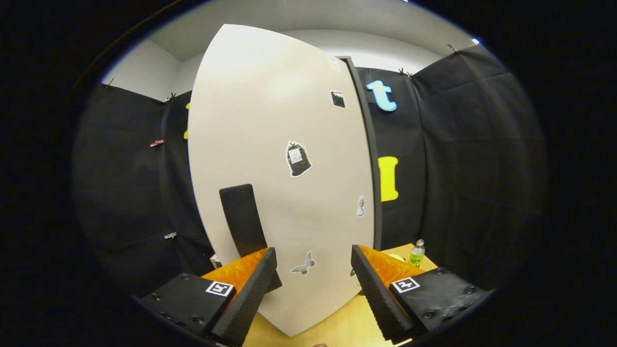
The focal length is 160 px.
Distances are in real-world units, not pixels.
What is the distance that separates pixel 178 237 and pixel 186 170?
1.559 ft

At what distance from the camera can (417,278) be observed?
0.193ft

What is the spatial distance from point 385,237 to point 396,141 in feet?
2.091

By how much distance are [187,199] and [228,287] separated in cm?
93.5

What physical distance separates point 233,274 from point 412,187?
3.173ft

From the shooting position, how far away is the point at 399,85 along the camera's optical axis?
2.524 feet

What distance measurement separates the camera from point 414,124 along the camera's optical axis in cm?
78.0

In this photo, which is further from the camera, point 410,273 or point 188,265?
point 188,265

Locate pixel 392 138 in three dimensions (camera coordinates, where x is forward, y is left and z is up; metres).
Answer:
(0.796, -0.457, 0.224)

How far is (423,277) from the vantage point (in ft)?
0.189

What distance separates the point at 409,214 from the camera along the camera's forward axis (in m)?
0.812

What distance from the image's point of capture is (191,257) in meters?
0.703

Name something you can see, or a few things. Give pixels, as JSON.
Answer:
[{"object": "tall white cabinet door", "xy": [283, 143]}, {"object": "dark handle", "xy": [243, 221]}]

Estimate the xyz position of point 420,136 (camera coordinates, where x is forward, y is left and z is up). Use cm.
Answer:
(78.1, -65.7, 25.5)

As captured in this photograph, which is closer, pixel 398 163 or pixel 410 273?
pixel 410 273

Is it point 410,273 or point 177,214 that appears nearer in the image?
point 410,273

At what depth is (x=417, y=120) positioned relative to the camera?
0.776 metres

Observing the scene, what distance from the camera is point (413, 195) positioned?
2.638ft
